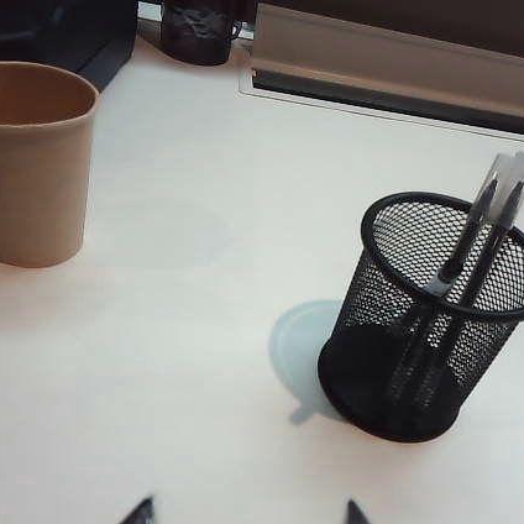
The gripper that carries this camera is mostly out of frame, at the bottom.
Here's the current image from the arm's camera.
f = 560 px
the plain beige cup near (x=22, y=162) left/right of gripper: Left
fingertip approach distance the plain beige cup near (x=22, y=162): 8.1 inches
